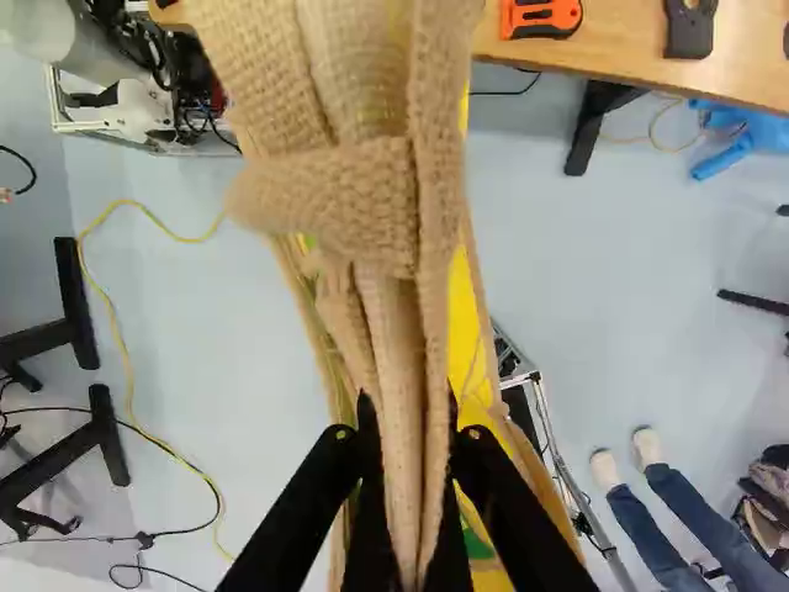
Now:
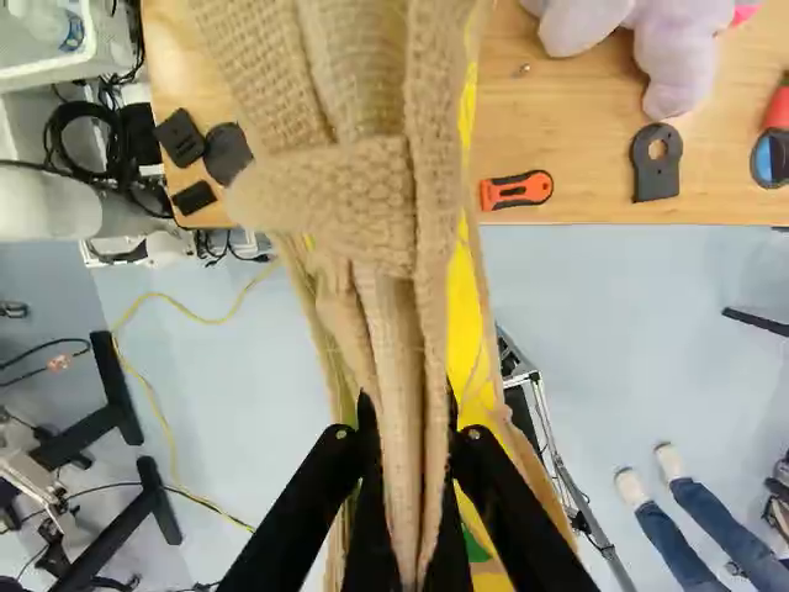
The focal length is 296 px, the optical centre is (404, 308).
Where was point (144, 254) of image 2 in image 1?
[114, 100]
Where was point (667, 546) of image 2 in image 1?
[637, 531]
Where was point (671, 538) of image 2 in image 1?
[641, 523]
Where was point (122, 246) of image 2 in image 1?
[91, 87]
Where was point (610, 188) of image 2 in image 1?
[641, 35]
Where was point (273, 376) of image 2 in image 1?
[246, 309]
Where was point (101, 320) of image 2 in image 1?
[68, 224]
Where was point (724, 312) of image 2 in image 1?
[718, 294]
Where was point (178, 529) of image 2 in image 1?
[126, 468]
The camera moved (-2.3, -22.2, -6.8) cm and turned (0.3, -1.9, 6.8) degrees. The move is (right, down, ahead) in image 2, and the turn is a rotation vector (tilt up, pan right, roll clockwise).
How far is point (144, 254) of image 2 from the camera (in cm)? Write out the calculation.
Same point in image 1: (114, 100)
Lens distortion: too large to triangulate
Estimated depth ≈ 65.4 cm
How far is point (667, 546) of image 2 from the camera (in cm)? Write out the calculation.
Same point in image 1: (637, 531)
Lens distortion: too large to triangulate
Estimated depth ≈ 120.5 cm
